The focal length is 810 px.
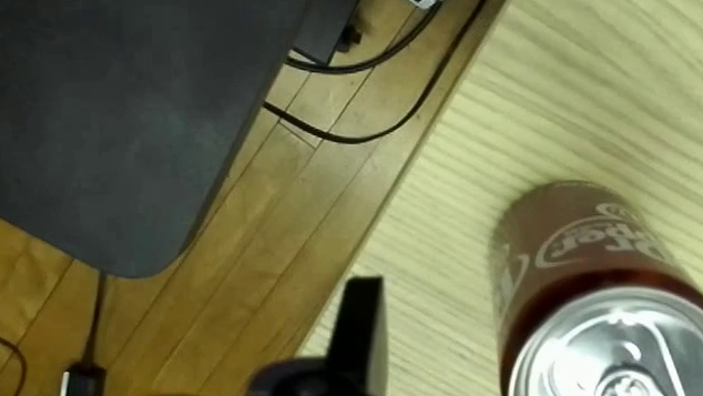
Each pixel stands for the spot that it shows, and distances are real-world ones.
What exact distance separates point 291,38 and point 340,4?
2.184 ft

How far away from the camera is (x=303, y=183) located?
1055 millimetres

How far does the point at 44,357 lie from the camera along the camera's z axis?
1.158 metres

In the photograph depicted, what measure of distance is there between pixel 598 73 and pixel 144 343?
0.974m

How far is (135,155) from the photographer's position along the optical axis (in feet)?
0.884

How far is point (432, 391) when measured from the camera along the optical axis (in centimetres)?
29.6

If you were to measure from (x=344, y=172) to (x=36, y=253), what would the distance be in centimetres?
42.3

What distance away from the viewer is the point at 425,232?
28.2 centimetres

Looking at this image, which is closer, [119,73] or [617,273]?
[617,273]

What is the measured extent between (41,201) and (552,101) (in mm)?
170

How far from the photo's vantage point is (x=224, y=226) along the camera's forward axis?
1.080 m

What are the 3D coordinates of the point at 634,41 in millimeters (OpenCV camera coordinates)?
(93, -51, 257)

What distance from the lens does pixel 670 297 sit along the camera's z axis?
170 mm

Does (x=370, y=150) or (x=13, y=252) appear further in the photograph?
(x=13, y=252)

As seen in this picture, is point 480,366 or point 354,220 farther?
point 354,220

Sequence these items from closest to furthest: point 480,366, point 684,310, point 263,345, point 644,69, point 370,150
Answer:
point 684,310
point 644,69
point 480,366
point 370,150
point 263,345

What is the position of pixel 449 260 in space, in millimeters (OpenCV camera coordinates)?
(35, 22, 283)

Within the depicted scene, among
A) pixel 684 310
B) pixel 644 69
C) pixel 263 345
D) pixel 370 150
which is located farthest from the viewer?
pixel 263 345

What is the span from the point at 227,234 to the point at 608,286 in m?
0.936

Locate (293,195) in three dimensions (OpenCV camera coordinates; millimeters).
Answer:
(-73, -3, 1061)

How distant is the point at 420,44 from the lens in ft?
3.322

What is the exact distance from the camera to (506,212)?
10.71 inches

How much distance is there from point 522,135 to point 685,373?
11.5 centimetres
